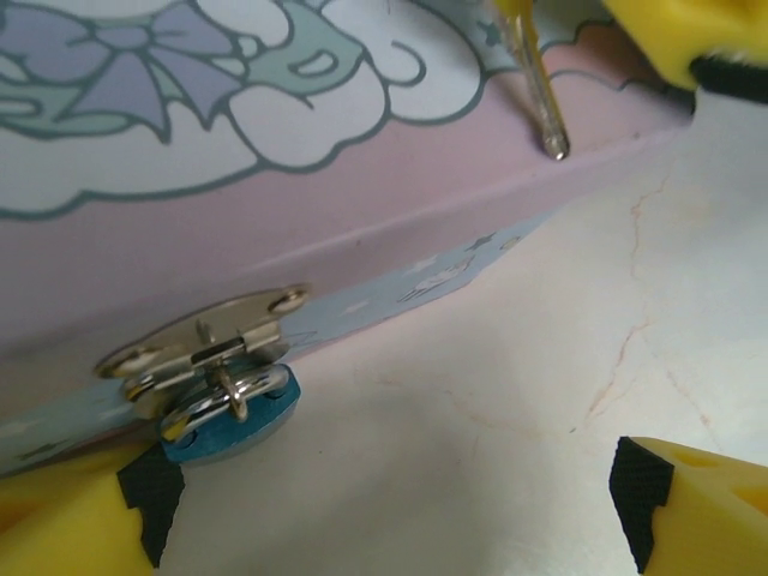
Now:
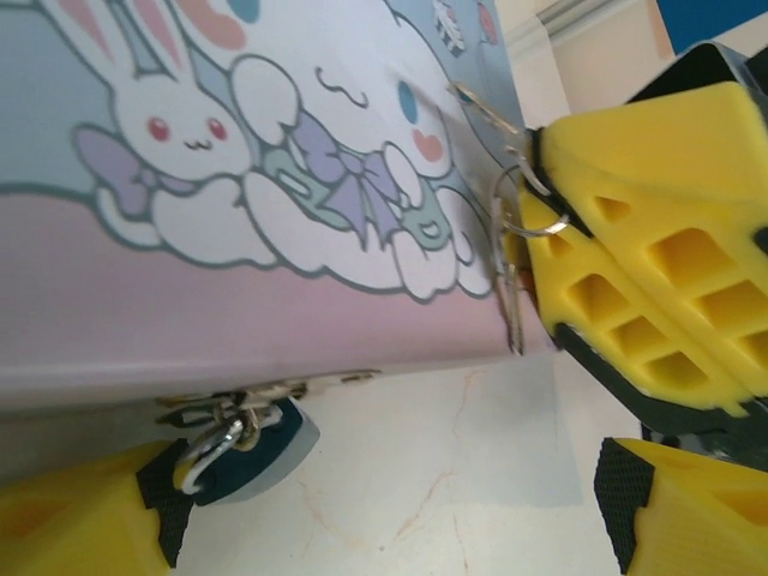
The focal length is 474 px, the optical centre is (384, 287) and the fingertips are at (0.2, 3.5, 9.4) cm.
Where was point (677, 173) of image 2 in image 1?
out of view
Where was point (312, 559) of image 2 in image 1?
[486, 461]
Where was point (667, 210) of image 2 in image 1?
out of view
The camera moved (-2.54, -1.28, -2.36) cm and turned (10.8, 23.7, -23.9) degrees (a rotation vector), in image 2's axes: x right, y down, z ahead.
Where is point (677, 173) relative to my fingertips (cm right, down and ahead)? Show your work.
In image 1: out of view, so can't triangulate
Depth by eye ≈ 7.5 cm
Right of the camera = (x − centre x) × depth / focal length = (677 − 384) × 7.5 / 474 = 4.6 cm
Down from the camera = (y − centre y) × depth / focal length = (173 − 287) × 7.5 / 474 = -1.8 cm
Offset = (right, down, depth) − fingertips = (4.6, -1.8, 7.5) − (0.2, 3.5, 9.4) = (4.4, -5.3, -1.9) cm
Would closing now pinch that exact spot? no
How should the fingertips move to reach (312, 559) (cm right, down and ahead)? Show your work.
In image 1: (486, 461)
Lens distortion: small
Corrected for the turn = (486, 461) rotated by (-10.8, -23.7, 23.9) degrees = (181, 565)
Disparity in x = 181 − 312 = -131 px
Pixels from centre = 181 − 384 = -203 px
Depth = (focal length × move right − pixels from centre × move ahead) / disparity = (474 × (-2.54) − (-203) × (-2.36)) / (-131) = (-1203.96 − 479.08) / (-131) = -1683.04 / (-131) = 12.8 cm
Right of the camera ≈ -2.0 cm
Down from the camera ≈ 7.5 cm
Offset = (right, down, depth) − fingertips = (-2.0, 7.5, 12.8) − (0.2, 3.5, 9.4) = (-2.2, 4.0, 3.4) cm
Would closing now pinch that exact spot? no
